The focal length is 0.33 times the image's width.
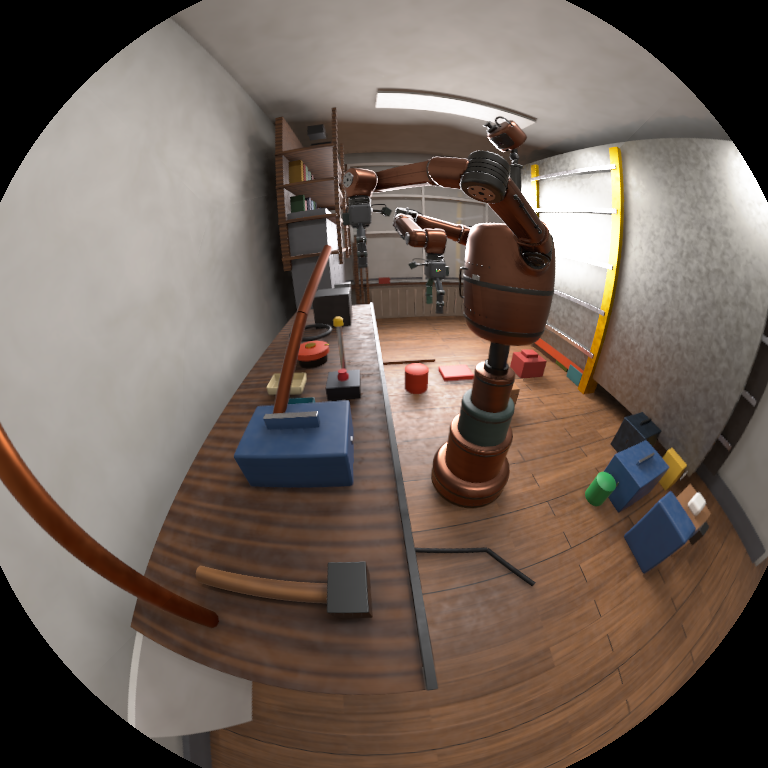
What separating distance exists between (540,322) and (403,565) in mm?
942

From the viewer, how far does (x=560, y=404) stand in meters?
2.249

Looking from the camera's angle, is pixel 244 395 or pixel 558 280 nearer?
pixel 244 395

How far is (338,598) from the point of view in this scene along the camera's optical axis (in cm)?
31.8

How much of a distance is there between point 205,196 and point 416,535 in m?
2.461

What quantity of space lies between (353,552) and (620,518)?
1928 millimetres

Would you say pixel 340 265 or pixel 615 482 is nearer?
pixel 615 482

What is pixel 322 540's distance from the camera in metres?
0.497

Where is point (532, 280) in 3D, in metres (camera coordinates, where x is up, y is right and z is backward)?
(0.369, 0.529, -0.756)

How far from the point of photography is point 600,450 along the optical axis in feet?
5.385

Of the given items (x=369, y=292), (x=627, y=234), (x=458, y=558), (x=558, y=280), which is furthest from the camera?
(x=369, y=292)

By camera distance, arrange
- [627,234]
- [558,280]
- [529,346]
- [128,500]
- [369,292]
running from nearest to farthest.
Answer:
[128,500] < [627,234] < [558,280] < [529,346] < [369,292]

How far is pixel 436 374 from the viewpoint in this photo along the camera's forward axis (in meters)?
2.857

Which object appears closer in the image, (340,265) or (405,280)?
(340,265)

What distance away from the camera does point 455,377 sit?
269.4 centimetres

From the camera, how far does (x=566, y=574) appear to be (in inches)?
35.41

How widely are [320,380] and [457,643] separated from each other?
56.62 inches

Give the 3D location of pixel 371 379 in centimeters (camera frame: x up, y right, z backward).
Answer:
(1.9, -5.4, -109.9)

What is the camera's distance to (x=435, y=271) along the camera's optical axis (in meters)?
0.819

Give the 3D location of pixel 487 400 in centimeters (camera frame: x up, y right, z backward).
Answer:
(-8.0, 50.0, -116.6)

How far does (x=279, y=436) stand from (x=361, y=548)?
1.124 feet

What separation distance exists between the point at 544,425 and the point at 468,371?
1.061 m

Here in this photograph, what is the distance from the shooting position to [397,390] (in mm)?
2606
